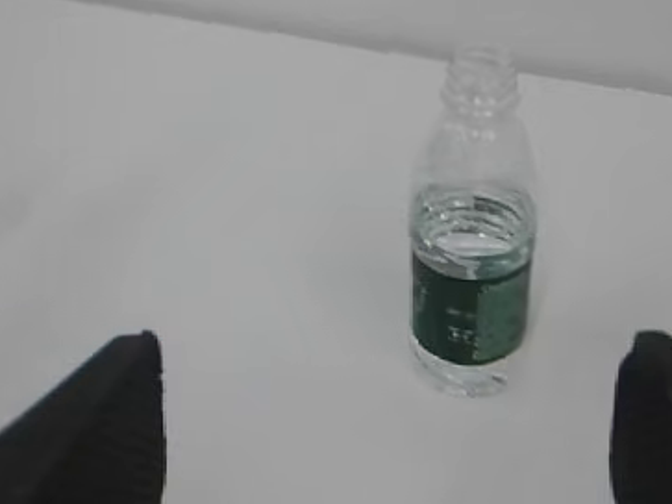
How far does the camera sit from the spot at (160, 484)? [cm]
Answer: 12.1
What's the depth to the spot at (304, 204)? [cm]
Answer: 57.4
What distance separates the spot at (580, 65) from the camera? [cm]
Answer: 69.1
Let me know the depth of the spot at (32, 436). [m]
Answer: 0.093
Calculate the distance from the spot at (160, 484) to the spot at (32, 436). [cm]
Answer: 3.1
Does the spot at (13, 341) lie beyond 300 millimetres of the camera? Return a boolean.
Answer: true
